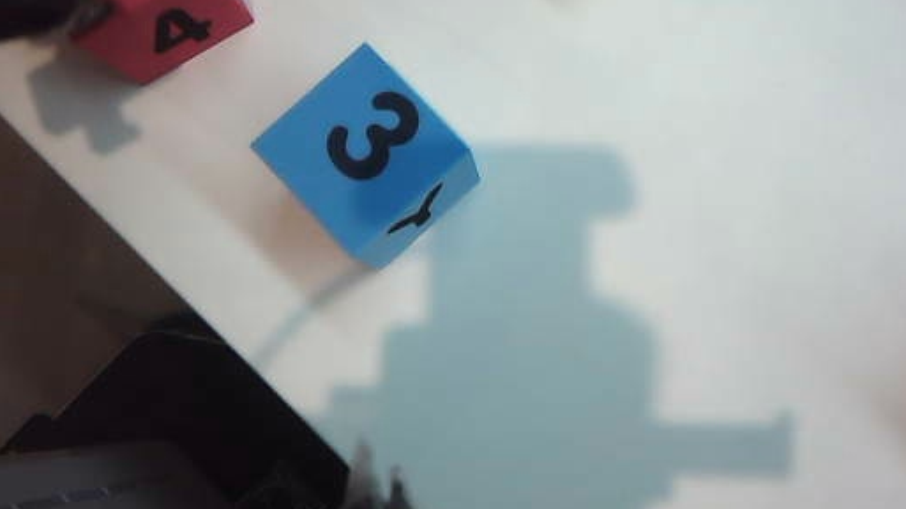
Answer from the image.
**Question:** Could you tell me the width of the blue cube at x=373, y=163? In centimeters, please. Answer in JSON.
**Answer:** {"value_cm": 6.2}

